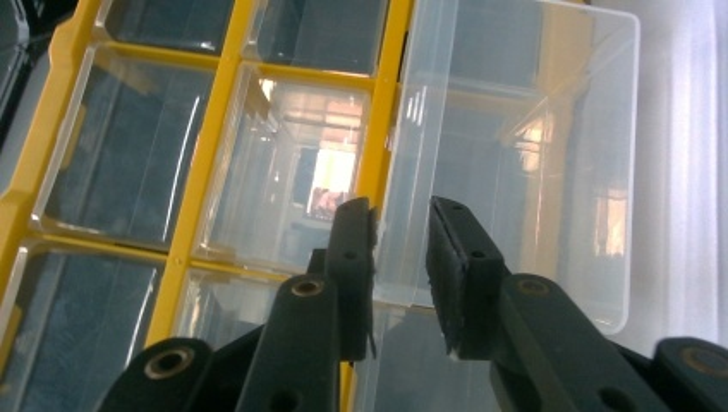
Prompt: What distance separates pixel (601, 67) from pixel (229, 88)? Measure in centimeters. No need to be exact. Answer in JSON.
Response: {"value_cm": 19}

Prompt: Find the depth of pixel (229, 88). Measure in centimeters. No need to be exact. Answer in JSON.
Response: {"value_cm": 22}

Prompt: what depth is pixel (254, 275) at
Measure in centimeters. No need to be exact. Answer in JSON.
Response: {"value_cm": 21}

Prompt: distance from camera to pixel (601, 67)? Measure in centimeters. No need to be exact. Answer in JSON.
Response: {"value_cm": 13}

Prompt: What distance is there between pixel (254, 275) and pixel (713, 136)? Measure in centimeters. No need to be exact. Answer in JSON.
Response: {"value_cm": 20}

